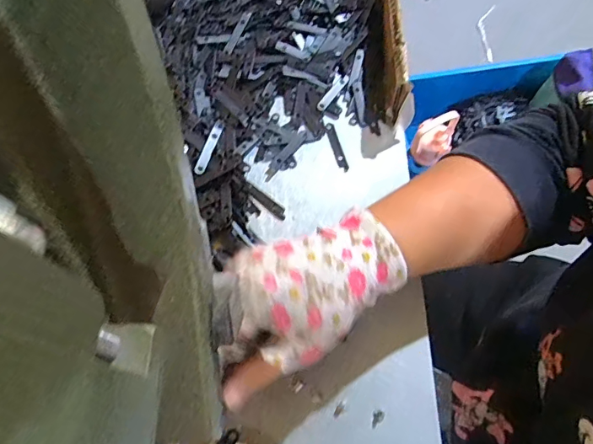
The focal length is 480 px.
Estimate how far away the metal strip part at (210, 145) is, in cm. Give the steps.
Edges: (220, 123), (196, 175)
True size ≈ 5.2 cm
Size in the image = √((220 − 196)² + (175 − 123)²) = 57 px
Depth = focal length × true size ÷ size in the image = 480 × 5.2 ÷ 57 = 43.8 cm
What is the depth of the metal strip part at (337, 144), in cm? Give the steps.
Edges: (327, 123), (345, 172)
True size ≈ 4.8 cm
Size in the image = √((345 − 327)² + (172 − 123)²) = 52 px
Depth = focal length × true size ÷ size in the image = 480 × 4.8 ÷ 52 = 44.3 cm
